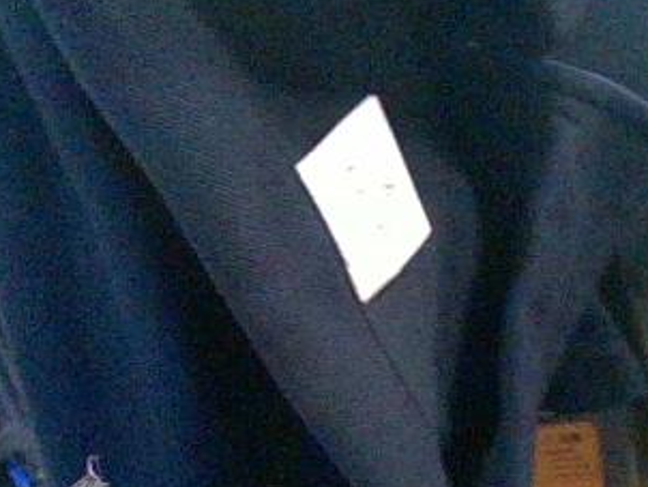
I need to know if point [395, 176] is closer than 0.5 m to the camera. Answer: yep
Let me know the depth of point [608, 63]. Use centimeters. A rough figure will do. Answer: 30 cm
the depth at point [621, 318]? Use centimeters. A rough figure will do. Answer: 34 cm
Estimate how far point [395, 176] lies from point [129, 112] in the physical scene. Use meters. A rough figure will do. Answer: 0.07 m
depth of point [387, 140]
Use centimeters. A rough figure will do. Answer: 20 cm
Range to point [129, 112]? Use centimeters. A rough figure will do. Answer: 15 cm
